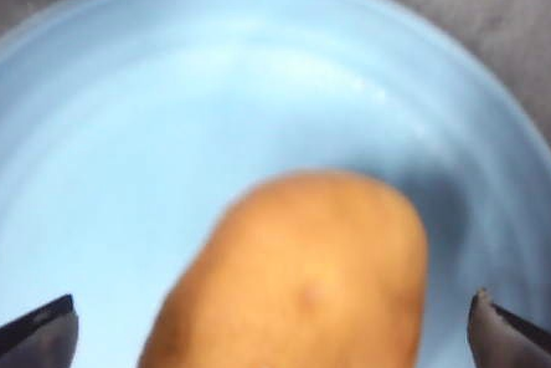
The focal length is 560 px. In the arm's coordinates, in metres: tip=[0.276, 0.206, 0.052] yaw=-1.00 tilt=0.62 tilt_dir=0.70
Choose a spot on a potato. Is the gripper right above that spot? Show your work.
Potato: pixel (291, 330)
Where the gripper would land: (275, 310)
Gap right in the image: about 0.005 m
Gap up in the image: about -0.005 m
Image right, in the arm's axes = (cos(yaw), sin(yaw)) = (cos(-1.00), sin(-1.00)) = (0.540, -0.841)
Image up, in the arm's axes = (-sin(yaw), cos(yaw)) = (0.841, 0.540)
Move = gap right * image right + gap up * image up = 0.005 * (0.540, -0.841) + (-0.005) * (0.841, 0.540) = (-0.002, -0.007) m
Goal = tip + move = (0.276, 0.206) + (-0.002, -0.007) = (0.274, 0.199) m
Distance to move = sqrt((-0.002)^2 + (-0.007)^2) = 0.007 m
Lined up (within 0.02 m)? 0.007 < 0.02, so yes
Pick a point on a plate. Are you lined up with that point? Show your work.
Plate: pixel (118, 129)
Where the gripper would land: (275, 310)
Gap right in the image: about -0.053 m
Gap up in the image: about 0.058 m
Image right, in the arm's axes = (cos(yaw), sin(yaw)) = (cos(-1.00), sin(-1.00)) = (0.540, -0.841)
Image up, in the arm's axes = (-sin(yaw), cos(yaw)) = (0.841, 0.540)
Move = gap right * image right + gap up * image up = -0.053 * (0.540, -0.841) + 0.058 * (0.841, 0.540) = (0.020, 0.076) m
Goal = tip + move = (0.276, 0.206) + (0.020, 0.076) = (0.296, 0.282) m
Distance to move = sqrt(0.020^2 + 0.076^2) = 0.079 m
Lined up (within 0.02 m)? 0.079 >= 0.02, so no
